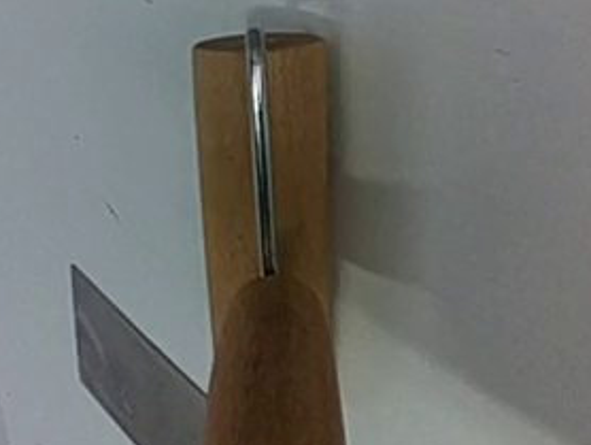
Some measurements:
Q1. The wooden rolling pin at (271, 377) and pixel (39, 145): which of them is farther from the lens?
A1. Pixel (39, 145)

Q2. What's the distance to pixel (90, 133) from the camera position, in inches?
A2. 10.8 in

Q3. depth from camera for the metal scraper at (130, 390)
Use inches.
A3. 12.2 in

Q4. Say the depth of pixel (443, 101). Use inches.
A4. 5.9 in

